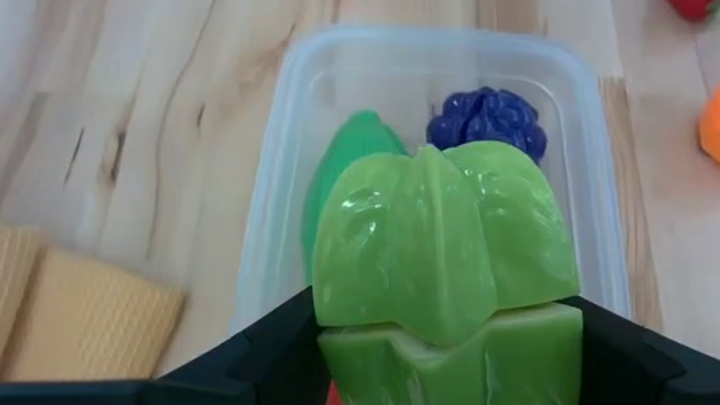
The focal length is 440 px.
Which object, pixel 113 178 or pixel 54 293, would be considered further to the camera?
pixel 113 178

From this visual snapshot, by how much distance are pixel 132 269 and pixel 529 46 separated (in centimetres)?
19.2

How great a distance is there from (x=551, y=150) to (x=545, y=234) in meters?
0.119

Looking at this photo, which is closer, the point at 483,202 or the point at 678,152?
the point at 483,202

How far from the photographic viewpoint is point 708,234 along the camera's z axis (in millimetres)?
192

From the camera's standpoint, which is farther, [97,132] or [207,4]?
[207,4]

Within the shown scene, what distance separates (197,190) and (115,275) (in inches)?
2.01

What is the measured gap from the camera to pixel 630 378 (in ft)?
0.197

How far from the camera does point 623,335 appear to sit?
2.67 inches

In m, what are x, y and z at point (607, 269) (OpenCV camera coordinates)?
(0.080, 0.022, 0.134)

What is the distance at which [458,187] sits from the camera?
79 millimetres

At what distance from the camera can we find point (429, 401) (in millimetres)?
74

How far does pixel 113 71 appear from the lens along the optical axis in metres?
0.238

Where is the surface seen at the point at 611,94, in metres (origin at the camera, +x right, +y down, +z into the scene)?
(0.132, -0.057, 0.223)

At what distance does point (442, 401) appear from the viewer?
0.074 metres

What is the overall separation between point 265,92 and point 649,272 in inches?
8.01

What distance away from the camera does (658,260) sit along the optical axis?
0.618 feet
